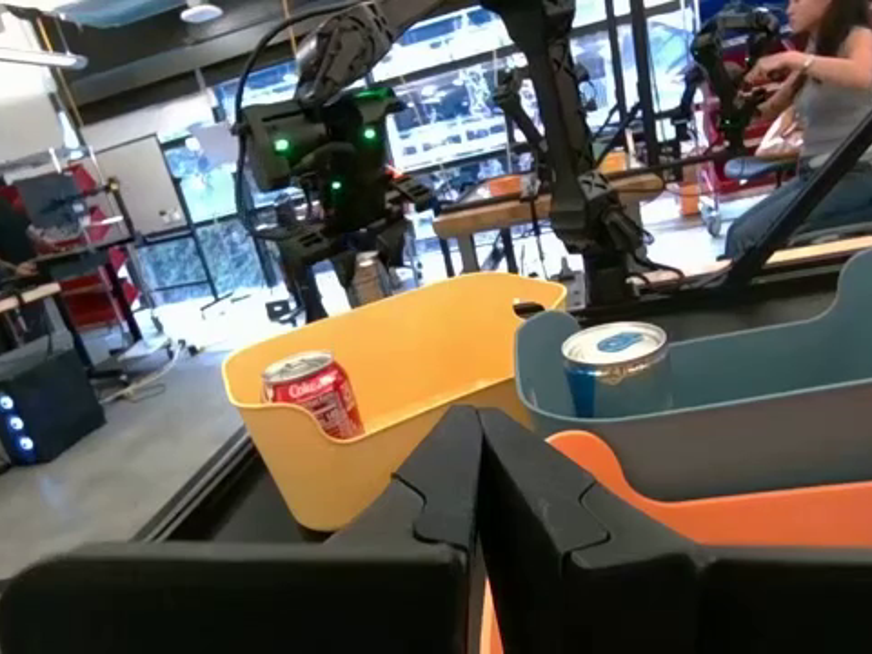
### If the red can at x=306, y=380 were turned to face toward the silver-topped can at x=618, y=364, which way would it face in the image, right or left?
Right

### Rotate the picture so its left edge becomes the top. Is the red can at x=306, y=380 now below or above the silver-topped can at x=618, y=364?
Above

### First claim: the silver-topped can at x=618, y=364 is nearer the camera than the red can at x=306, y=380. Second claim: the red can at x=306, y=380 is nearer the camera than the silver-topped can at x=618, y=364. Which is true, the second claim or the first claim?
The first claim

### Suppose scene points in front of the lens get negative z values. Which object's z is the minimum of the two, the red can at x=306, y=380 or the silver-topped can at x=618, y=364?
The red can

